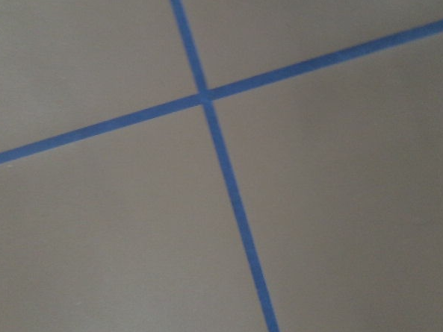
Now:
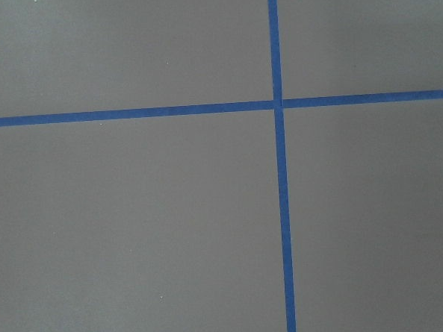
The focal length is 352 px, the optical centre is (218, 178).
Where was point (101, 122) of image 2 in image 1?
[8, 164]
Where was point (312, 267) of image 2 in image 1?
[289, 285]
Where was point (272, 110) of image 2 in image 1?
[200, 106]
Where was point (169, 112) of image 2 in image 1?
[81, 135]
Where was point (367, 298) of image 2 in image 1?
[364, 311]
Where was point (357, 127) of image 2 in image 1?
[308, 102]
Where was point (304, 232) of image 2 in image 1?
[270, 245]
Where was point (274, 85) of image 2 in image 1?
[195, 74]
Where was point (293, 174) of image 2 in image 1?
[242, 178]
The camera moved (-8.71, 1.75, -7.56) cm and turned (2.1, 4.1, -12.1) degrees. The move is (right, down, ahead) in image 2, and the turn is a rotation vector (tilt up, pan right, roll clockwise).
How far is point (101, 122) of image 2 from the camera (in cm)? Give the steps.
Match in image 1: (8, 164)
Lens distortion: small
Corrected for the turn = (8, 164) rotated by (-2.1, -4.1, 12.1) degrees = (-20, 128)
Parallax in x = -20 - 101 = -121 px
Pixels from centre = -20 - 218 = -238 px
Depth = (focal length · move right - pixels from centre · move ahead) / parallax = (352 · (-8.71) - (-238) · (-7.56)) / (-121) = (-3065.92 - 1799.28) / (-121) = -4865.2 / (-121) = 40.2 cm
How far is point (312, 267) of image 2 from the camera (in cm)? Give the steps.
Match in image 1: (289, 285)
Lens distortion: small
Corrected for the turn = (289, 285) rotated by (-2.1, -4.1, 12.1) degrees = (239, 308)
Parallax in x = 239 - 312 = -73 px
Pixels from centre = 239 - 218 = 21 px
Depth = (focal length · move right - pixels from centre · move ahead) / parallax = (352 · (-8.71) - 21 · (-7.56)) / (-73) = (-3065.92 - (-158.76)) / (-73) = -2907.16 / (-73) = 39.8 cm
